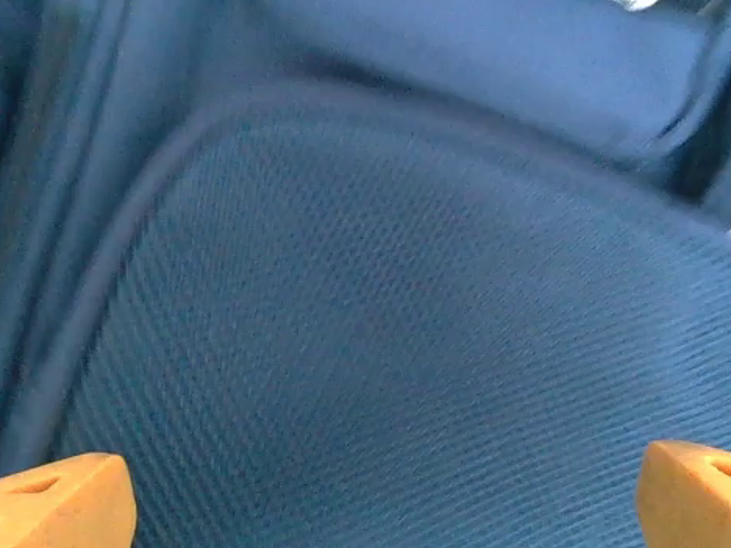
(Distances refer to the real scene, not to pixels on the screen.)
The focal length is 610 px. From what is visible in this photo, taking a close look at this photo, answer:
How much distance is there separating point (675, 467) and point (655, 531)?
0.014 metres

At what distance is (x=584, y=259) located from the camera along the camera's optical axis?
5.07 inches

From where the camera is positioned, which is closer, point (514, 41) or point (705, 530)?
point (705, 530)

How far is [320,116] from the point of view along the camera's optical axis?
0.390 feet

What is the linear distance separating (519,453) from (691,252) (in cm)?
5.8

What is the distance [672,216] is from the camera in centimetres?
13.2

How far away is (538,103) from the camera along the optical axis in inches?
5.24

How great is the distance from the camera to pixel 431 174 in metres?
0.123

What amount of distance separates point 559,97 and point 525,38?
0.015 metres

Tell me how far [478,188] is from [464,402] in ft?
0.142

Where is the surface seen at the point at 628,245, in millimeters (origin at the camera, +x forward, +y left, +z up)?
(129, -56, 6)

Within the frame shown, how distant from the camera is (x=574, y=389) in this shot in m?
0.126

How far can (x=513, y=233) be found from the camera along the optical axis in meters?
0.126

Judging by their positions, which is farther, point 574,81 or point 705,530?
point 574,81

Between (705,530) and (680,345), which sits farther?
(680,345)

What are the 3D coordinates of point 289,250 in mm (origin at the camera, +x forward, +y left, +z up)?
(120, 15, 5)

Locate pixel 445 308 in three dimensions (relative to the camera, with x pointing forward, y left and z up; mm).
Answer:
(125, -16, -7)

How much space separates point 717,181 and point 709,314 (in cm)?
3.1

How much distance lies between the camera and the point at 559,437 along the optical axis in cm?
12.5

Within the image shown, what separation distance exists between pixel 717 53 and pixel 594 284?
2.52 inches

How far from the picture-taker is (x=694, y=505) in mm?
78
